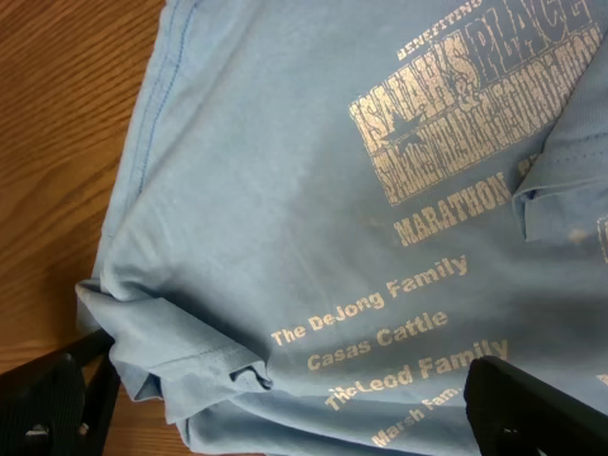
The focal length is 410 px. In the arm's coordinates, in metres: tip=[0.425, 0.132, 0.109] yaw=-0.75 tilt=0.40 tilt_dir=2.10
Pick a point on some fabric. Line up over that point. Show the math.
Fabric: at (394, 214)
Going straight down, the gripper lands at: (366, 229)
Gap right in the picture ≈ 0.012 m
Gap up in the picture ≈ 0.009 m
Picture right, in the arm's axes = (cos(yaw), sin(yaw)) = (cos(-0.75), sin(-0.75)) = (0.732, -0.682)
Picture up, in the arm's axes = (-sin(yaw), cos(yaw)) = (0.682, 0.732)
Move = gap right × picture right + gap up × picture up = 0.012 × (0.732, -0.682) + 0.009 × (0.682, 0.732) = (0.015, -0.002) m
New position = tip + move = (0.425, 0.132) + (0.015, -0.002) = (0.440, 0.130) m
Length of the move = √(0.015² + (-0.002)²) = 0.015 m
Lined up before moving (within 0.02 m)? 0.015 < 0.02, so yes
